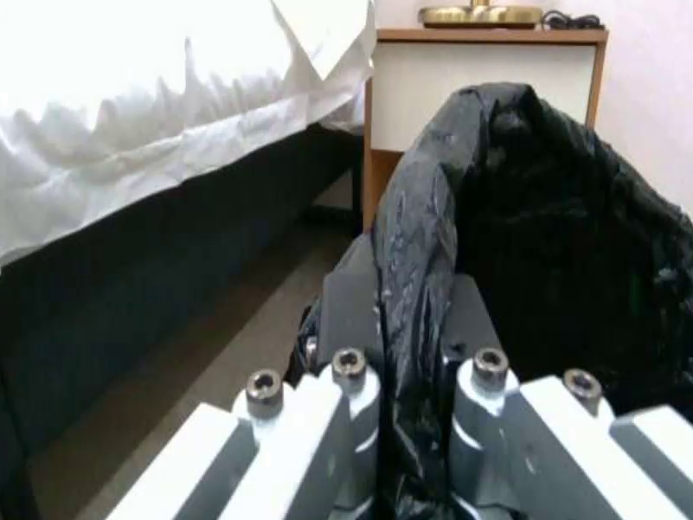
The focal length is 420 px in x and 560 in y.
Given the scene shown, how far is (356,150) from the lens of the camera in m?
1.097

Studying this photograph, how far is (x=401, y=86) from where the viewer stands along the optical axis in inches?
30.51

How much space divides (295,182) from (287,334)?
242 mm

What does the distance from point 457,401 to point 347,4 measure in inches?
22.42

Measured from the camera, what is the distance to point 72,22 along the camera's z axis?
0.298 m

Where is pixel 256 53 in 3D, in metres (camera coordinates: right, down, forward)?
(-0.108, -0.187, 0.509)

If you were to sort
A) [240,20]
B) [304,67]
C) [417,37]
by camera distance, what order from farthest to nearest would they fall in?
[417,37]
[304,67]
[240,20]

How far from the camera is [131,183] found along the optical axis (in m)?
0.373

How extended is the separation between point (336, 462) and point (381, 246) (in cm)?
5.3

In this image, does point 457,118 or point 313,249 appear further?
point 313,249

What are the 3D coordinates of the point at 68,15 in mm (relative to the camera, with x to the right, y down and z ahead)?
(-195, -129, 296)

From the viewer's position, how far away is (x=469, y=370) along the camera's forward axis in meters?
0.089

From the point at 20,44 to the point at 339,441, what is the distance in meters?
0.299

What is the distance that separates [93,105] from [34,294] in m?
0.130

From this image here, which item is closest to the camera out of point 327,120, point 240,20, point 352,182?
point 240,20

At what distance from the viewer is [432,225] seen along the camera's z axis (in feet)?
0.371

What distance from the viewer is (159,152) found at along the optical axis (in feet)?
1.299

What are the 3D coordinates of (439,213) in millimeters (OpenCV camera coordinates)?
(26, -10, 115)

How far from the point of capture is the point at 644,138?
0.990m

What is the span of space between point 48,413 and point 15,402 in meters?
0.034

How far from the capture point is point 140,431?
2.191ft

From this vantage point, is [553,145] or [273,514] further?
[553,145]

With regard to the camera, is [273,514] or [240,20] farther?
[240,20]
